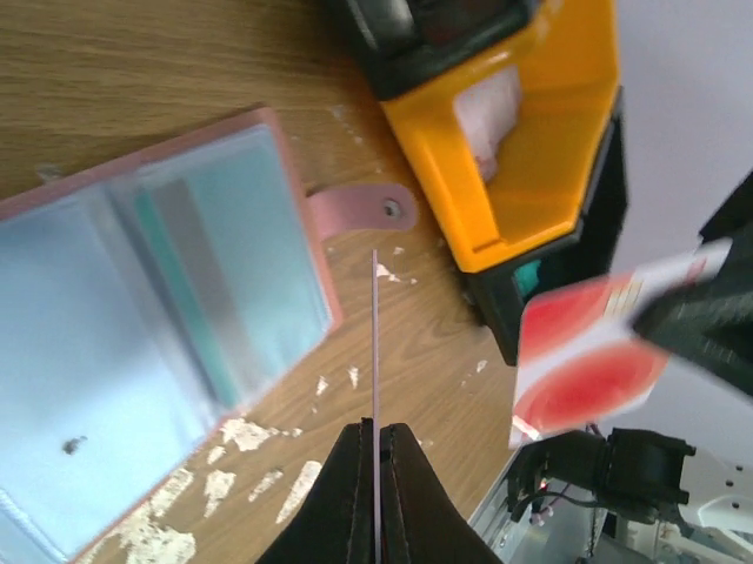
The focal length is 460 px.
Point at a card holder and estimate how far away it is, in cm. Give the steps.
Position in the image: (166, 281)
Edges: (43, 187), (235, 411)
Size in pixels = √((235 - 43)² + (411 - 187)²) = 295 px
Real size ≈ 9.8 cm
Depth = focal length × real size / size in pixels = 460 × 9.8 / 295 = 15.3 cm
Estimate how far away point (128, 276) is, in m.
0.139
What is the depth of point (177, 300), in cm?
15.2
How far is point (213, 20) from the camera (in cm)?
15.9
